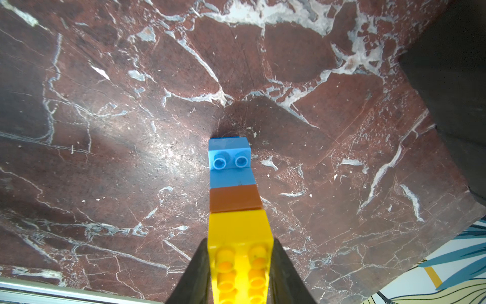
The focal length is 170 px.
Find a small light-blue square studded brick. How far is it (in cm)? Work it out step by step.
Pixel: (228, 150)
Opposite edges: (208, 154), (250, 152)
Size in the image = sqrt((250 - 208)^2 + (154 - 152)^2) = 42 px
Actual size: about 3.1 cm
Depth = focal length * actual size / size in the image = 170 * 3.1 / 42 = 12.5 cm
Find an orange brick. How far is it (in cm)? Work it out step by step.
Pixel: (240, 197)
Opposite edges: (209, 200), (259, 196)
Size in the image = sqrt((259 - 209)^2 + (200 - 196)^2) = 50 px
Actual size: about 3.0 cm
Depth = focal length * actual size / size in the image = 170 * 3.0 / 50 = 10.2 cm
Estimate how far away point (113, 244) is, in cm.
22.4
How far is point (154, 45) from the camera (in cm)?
14.0
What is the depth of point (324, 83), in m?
0.174
